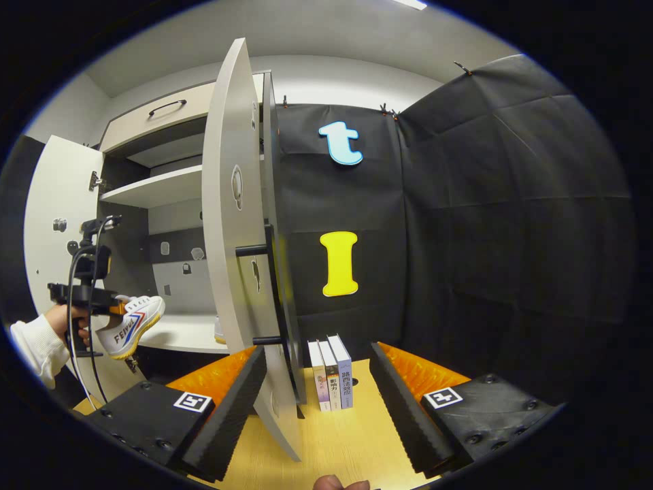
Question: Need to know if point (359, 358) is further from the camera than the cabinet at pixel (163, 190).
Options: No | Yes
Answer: Yes

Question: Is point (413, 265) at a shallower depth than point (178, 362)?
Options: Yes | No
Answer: No

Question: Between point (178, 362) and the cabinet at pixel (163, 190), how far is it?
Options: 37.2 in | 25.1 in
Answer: 25.1 in

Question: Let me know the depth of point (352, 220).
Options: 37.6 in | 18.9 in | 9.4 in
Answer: 37.6 in

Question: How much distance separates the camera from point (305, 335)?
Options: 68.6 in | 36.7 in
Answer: 36.7 in

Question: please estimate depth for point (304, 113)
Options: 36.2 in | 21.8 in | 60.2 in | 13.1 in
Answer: 36.2 in

